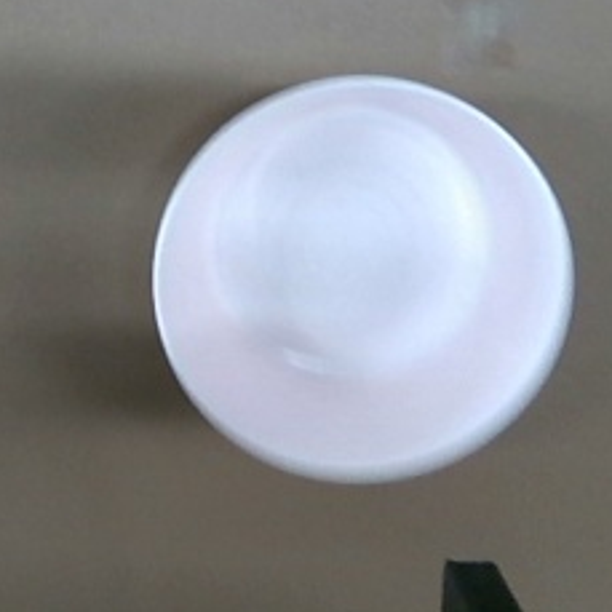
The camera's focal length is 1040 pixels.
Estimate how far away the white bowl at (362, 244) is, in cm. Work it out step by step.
Actual span ~ 12.9 cm
Edges: (153, 279), (570, 279)
Span in pixels = 570 - 153 = 417 px
Depth = focal length * actual span / span in pixels = 1040 * 12.9 / 417 = 32.2 cm
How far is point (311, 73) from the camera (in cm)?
33.5
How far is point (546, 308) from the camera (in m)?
0.322
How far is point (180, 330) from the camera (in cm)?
33.3
